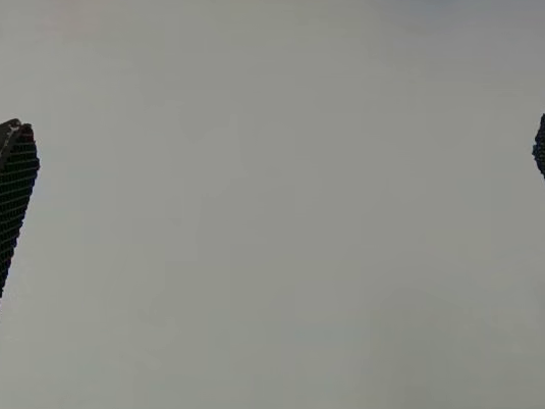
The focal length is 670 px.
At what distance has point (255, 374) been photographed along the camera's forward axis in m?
0.251

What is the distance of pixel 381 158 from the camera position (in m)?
0.347

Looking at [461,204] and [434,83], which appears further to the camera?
[434,83]

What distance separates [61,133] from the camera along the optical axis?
0.363 meters

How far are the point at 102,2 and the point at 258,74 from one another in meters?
0.158

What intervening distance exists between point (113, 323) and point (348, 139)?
16.2cm

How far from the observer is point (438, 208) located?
0.319m

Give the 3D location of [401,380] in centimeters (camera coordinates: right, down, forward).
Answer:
(4.7, 6.4, 25.0)

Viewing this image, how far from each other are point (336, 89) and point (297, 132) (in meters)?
0.051

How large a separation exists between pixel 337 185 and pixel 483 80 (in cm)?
13.7

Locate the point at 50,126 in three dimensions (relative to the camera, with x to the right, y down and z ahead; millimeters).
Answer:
(-126, -44, 368)

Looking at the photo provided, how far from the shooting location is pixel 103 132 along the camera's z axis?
36.3 centimetres

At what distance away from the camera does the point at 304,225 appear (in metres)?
0.310

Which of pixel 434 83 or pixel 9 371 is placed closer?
pixel 9 371

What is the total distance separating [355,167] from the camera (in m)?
0.341

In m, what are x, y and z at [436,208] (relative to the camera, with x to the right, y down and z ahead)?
(0.077, 0.001, 0.319)

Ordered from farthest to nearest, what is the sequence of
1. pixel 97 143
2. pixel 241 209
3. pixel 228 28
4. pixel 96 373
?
pixel 228 28
pixel 97 143
pixel 241 209
pixel 96 373

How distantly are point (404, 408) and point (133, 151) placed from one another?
191 millimetres

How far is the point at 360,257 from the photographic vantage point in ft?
0.967

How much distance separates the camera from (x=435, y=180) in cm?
33.4

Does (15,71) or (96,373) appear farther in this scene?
(15,71)

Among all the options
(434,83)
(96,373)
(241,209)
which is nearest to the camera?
(96,373)

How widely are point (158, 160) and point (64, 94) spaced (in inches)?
3.62
